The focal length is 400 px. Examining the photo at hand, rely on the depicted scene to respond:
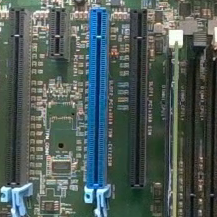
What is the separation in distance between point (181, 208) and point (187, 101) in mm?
56

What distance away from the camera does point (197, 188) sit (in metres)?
0.20

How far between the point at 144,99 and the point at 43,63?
0.187 ft

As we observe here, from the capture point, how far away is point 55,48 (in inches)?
8.05

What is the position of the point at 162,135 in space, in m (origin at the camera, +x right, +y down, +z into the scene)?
(0.029, 0.014, 0.207)

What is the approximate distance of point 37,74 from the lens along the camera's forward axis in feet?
0.70

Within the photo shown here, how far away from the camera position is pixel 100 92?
0.20m

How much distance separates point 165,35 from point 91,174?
0.269ft

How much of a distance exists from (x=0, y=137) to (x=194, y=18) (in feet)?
0.40

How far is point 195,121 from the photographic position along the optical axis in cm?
20.4

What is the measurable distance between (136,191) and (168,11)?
3.82 inches

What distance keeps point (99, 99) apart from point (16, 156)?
52 millimetres

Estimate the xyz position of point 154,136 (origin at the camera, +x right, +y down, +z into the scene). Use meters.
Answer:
(0.025, 0.015, 0.208)

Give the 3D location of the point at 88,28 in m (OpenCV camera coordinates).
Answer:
(-0.010, -0.043, 0.211)

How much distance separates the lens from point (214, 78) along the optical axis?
20.2 cm

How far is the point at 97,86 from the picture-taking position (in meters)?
0.20

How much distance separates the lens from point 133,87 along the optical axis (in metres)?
0.20

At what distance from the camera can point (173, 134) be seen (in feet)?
0.66
